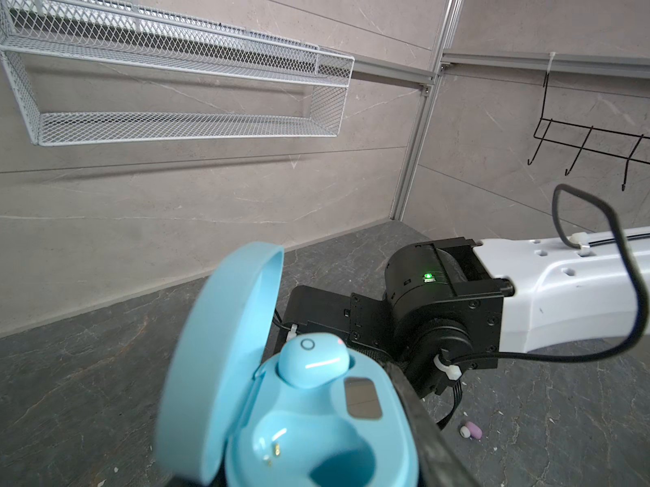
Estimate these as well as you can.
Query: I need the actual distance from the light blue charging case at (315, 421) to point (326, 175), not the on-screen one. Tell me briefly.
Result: Somewhere around 68.1 cm.
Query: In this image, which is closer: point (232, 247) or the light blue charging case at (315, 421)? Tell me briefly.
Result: The light blue charging case at (315, 421), it seems.
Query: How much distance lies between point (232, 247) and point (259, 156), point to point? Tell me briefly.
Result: About 20.6 cm.
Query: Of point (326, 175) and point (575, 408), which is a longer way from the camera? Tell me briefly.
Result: That's point (326, 175).
